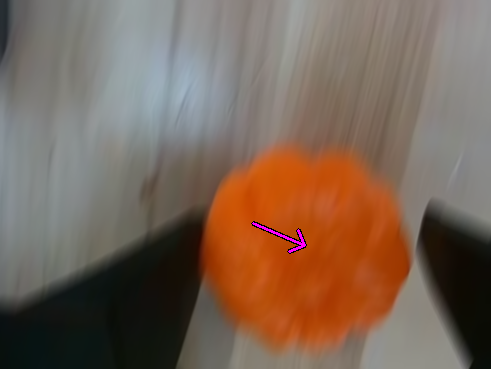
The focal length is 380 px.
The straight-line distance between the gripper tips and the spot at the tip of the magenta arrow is 1.2 inches.
